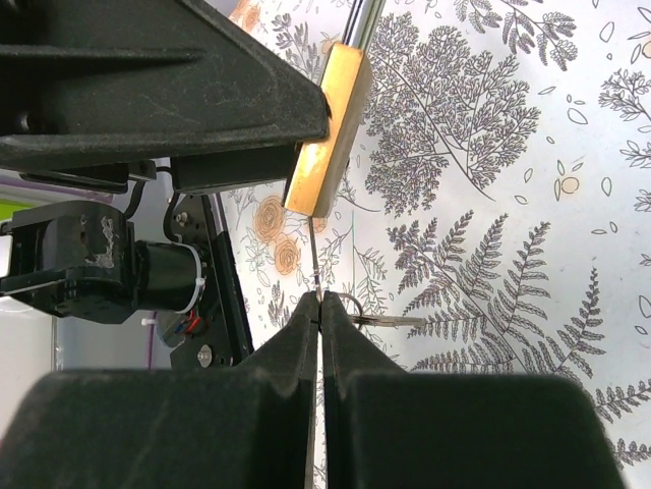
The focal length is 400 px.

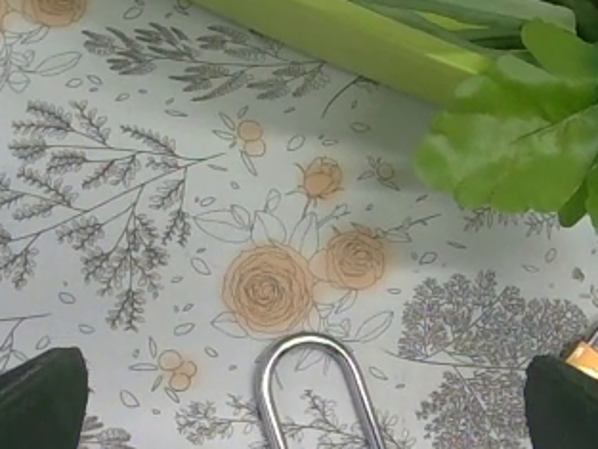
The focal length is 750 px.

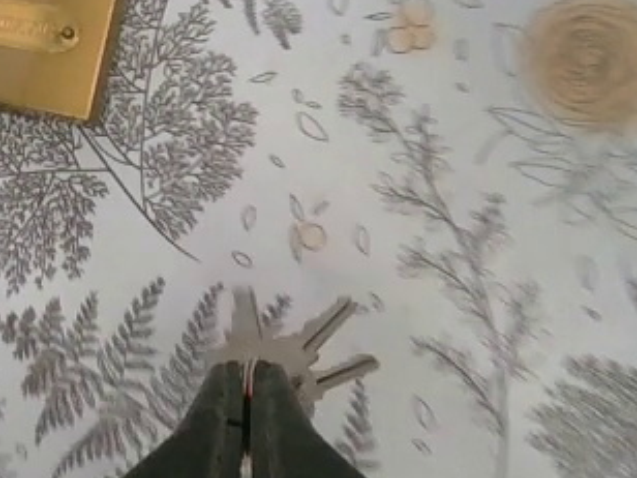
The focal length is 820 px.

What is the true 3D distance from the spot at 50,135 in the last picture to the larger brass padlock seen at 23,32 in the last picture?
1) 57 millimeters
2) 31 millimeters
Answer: 2) 31 millimeters
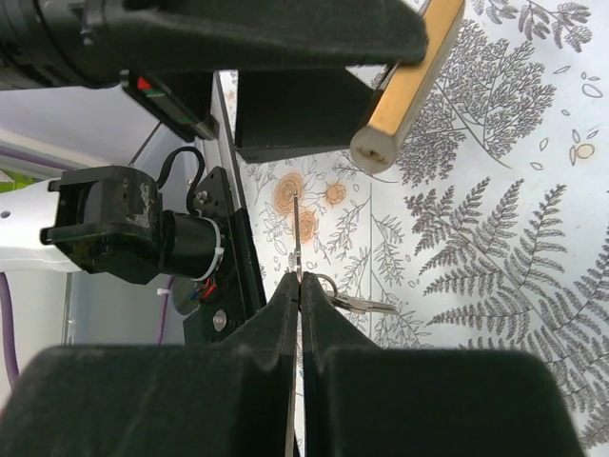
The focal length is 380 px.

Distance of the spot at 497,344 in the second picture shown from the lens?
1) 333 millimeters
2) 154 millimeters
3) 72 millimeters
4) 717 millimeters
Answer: 1) 333 millimeters
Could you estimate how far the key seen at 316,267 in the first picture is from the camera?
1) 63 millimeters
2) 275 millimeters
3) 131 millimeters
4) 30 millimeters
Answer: 2) 275 millimeters
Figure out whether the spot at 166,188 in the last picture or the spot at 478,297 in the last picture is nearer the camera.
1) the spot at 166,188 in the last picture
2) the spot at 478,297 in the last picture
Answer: 2) the spot at 478,297 in the last picture
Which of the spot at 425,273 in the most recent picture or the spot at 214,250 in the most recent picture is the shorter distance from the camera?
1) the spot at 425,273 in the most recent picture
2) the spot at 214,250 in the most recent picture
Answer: 1) the spot at 425,273 in the most recent picture
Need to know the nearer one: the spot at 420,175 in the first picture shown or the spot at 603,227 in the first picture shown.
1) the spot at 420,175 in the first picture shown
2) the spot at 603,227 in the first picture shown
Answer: 2) the spot at 603,227 in the first picture shown
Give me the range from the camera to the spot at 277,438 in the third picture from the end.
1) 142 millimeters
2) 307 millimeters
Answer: 2) 307 millimeters
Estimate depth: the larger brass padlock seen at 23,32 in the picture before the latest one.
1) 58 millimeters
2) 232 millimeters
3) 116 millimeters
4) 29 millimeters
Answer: 2) 232 millimeters
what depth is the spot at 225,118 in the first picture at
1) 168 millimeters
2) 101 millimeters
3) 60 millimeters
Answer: 2) 101 millimeters
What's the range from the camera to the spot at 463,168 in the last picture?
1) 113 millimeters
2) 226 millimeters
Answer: 2) 226 millimeters
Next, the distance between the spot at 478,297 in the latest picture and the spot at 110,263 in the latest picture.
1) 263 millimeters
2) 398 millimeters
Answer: 1) 263 millimeters
